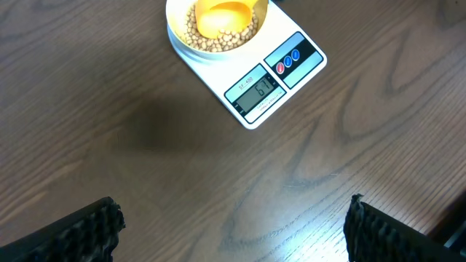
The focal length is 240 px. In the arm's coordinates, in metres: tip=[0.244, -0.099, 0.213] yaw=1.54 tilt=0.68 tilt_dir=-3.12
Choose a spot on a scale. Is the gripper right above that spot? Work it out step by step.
Scale: pixel (255, 76)
Spot straight below the gripper: (240, 194)
Offset right in the picture ≈ 0.019 m
Offset up in the picture ≈ 0.154 m
Picture right, in the arm's axes = (cos(yaw), sin(yaw)) = (cos(1.54), sin(1.54)) = (0.031, 1.000)
Picture up, in the arm's axes = (-sin(yaw), cos(yaw)) = (-1.000, 0.031)
Move = offset right · picture right + offset up · picture up = 0.019 · (0.031, 1.000) + 0.154 · (-1.000, 0.031) = (-0.153, 0.024) m
New position = tip + move = (0.244, -0.099) + (-0.153, 0.024) = (0.091, -0.075) m
Length of the move = √((-0.153)² + 0.024²) = 0.155 m
Lined up (within 0.02 m)? 0.155 ≥ 0.02, so no
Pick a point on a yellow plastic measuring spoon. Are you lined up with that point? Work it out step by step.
Yellow plastic measuring spoon: pixel (226, 14)
Spot straight below the gripper: (240, 194)
Offset right in the picture ≈ -0.019 m
Offset up in the picture ≈ 0.227 m
Picture right, in the arm's axes = (cos(yaw), sin(yaw)) = (cos(1.54), sin(1.54)) = (0.031, 1.000)
Picture up, in the arm's axes = (-sin(yaw), cos(yaw)) = (-1.000, 0.031)
Move = offset right · picture right + offset up · picture up = -0.019 · (0.031, 1.000) + 0.227 · (-1.000, 0.031) = (-0.228, -0.012) m
New position = tip + move = (0.244, -0.099) + (-0.228, -0.012) = (0.016, -0.111) m
Length of the move = √((-0.228)² + (-0.012)²) = 0.228 m
Lined up (within 0.02 m)? 0.228 ≥ 0.02, so no
